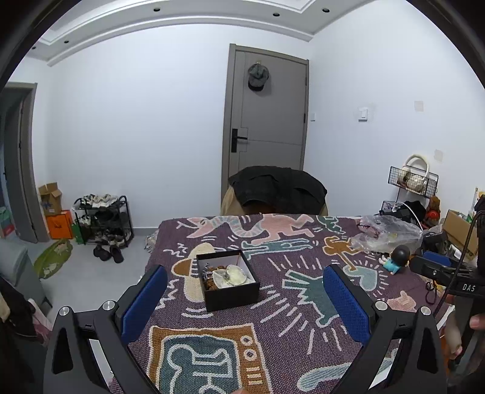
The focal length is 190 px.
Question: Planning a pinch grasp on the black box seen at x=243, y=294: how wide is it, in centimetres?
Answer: It measures about 10.9 cm.

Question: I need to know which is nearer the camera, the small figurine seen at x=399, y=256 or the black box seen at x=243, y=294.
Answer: The black box.

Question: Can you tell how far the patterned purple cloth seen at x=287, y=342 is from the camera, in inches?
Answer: About 10.0 in from the camera.

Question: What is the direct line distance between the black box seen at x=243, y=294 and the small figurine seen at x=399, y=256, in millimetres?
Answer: Around 442 mm, point to point.

